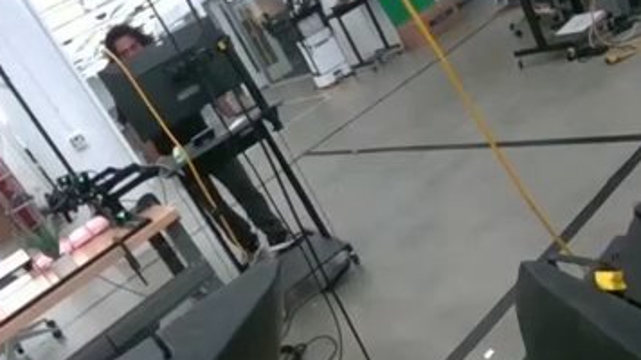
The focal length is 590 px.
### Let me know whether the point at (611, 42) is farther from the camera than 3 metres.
yes

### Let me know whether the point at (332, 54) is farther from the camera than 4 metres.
yes

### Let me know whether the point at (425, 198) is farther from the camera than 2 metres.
yes

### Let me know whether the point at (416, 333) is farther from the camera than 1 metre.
yes

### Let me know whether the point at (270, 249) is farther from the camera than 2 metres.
yes

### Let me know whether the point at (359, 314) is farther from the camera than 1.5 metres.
yes

